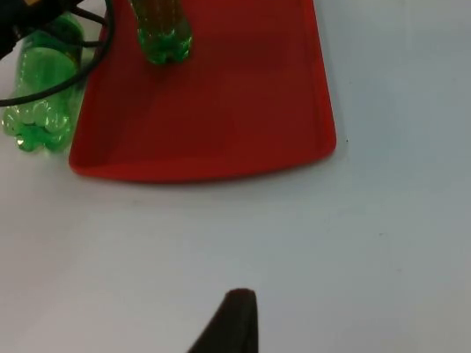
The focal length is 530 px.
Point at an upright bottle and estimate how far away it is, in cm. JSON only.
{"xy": [160, 18], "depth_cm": 56.4}
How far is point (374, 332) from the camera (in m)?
0.401
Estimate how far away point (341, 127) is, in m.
0.541
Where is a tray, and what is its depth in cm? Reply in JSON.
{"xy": [237, 84], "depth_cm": 58.5}
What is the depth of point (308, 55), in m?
0.613
